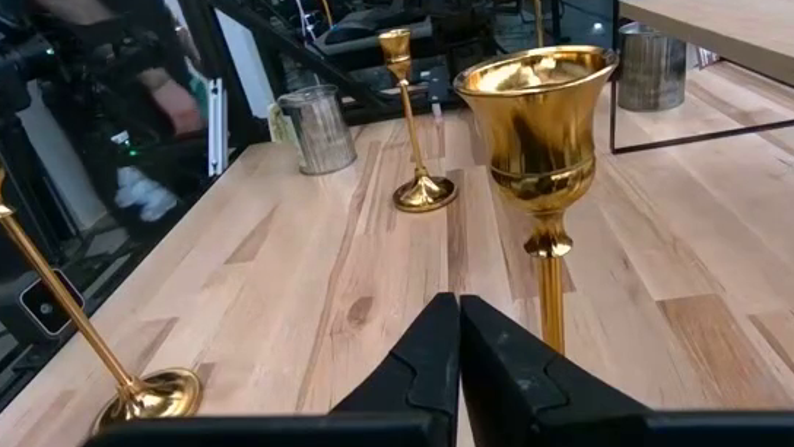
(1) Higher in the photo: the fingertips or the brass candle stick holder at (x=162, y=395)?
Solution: the fingertips
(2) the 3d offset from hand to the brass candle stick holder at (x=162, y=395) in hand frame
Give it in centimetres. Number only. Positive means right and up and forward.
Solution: [-17.4, -14.7, +14.7]
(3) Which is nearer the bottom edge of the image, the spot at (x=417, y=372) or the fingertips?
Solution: the spot at (x=417, y=372)
